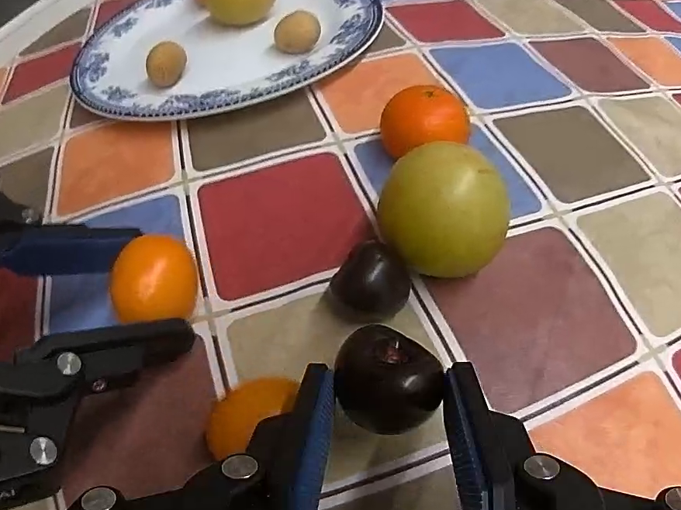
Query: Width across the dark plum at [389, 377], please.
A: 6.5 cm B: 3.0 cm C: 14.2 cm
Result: B
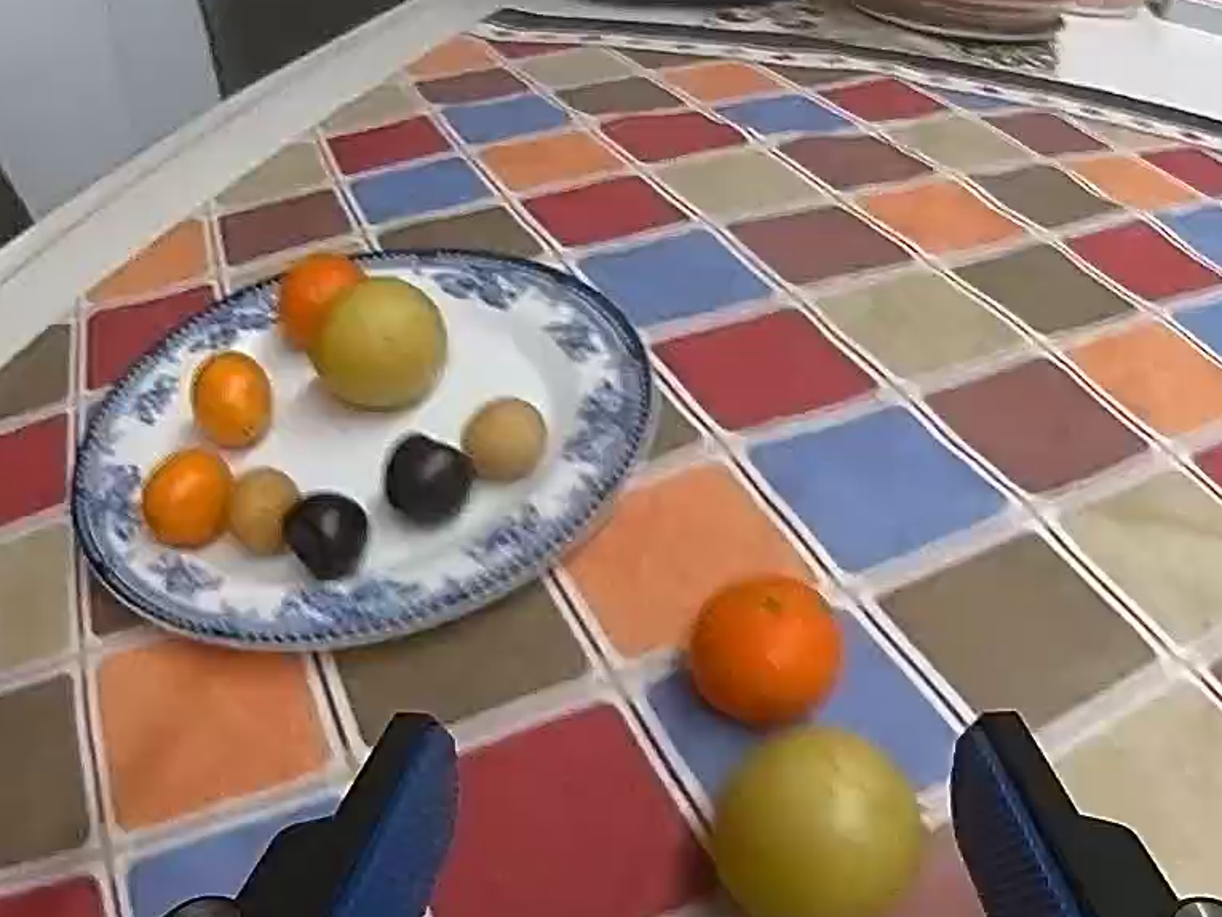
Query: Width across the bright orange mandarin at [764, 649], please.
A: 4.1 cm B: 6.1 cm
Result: A
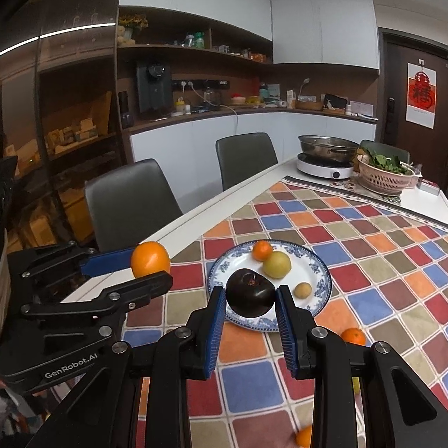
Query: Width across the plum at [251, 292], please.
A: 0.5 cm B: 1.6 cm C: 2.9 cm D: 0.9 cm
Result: C
